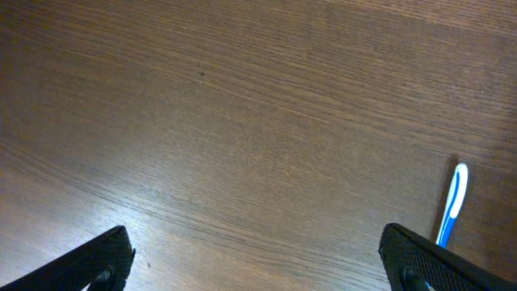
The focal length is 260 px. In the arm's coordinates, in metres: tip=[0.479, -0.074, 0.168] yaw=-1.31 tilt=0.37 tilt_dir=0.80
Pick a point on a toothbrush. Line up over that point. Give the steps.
Toothbrush: pixel (458, 184)
Where the gripper would land: (292, 155)
Offset right in the image: about 0.150 m
Offset up in the image: about -0.019 m
Image right, in the arm's axes = (cos(yaw), sin(yaw)) = (cos(-1.31), sin(-1.31)) = (0.258, -0.966)
Image up, in the arm's axes = (-sin(yaw), cos(yaw)) = (0.966, 0.258)
Move = offset right * image right + offset up * image up = 0.150 * (0.258, -0.966) + (-0.019) * (0.966, 0.258) = (0.020, -0.150) m
New position = tip + move = (0.479, -0.074) + (0.020, -0.150) = (0.499, -0.224) m
Distance to move = sqrt(0.020^2 + (-0.150)^2) = 0.151 m
Lined up before the move (within 0.02 m)? 0.151 >= 0.02, so no
